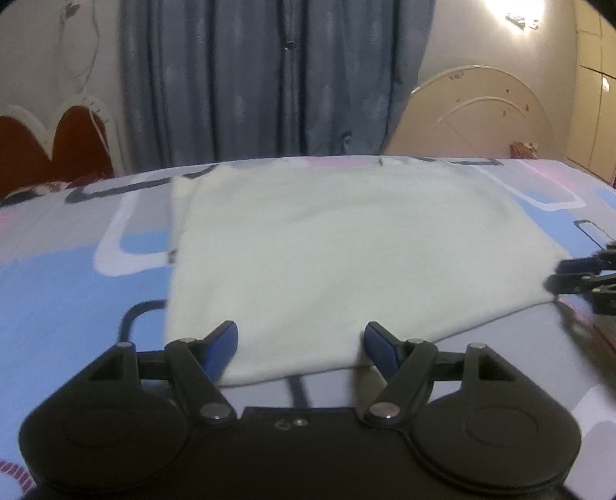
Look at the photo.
> At what distance from the camera does the spot at column 109, row 172 appear?
1.012 metres
> camera to the spot at column 220, row 299 longer than camera to the spot at column 169, row 272? Return a boolean.
false
> What's the camera's distance to the spot at column 230, row 380?
0.131 metres
